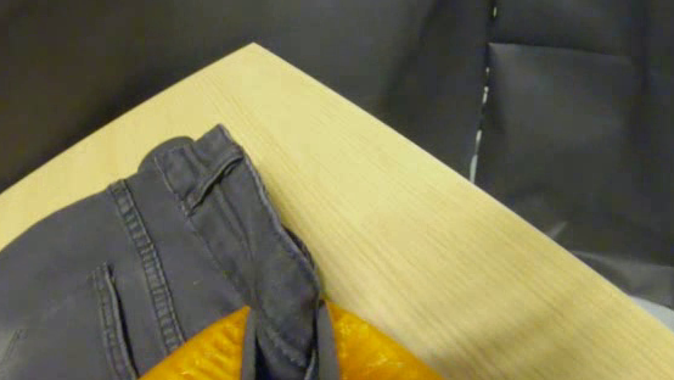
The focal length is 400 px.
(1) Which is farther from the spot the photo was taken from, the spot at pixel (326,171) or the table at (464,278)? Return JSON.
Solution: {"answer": "spot at pixel (326,171)"}
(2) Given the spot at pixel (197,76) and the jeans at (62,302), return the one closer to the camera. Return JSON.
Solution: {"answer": "jeans at (62,302)"}
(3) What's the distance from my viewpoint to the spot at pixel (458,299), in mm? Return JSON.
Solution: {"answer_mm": 139}
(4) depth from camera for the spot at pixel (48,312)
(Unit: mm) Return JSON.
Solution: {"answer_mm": 162}
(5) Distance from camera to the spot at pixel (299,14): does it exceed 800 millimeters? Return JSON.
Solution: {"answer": false}
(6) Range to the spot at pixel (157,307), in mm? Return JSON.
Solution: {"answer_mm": 153}
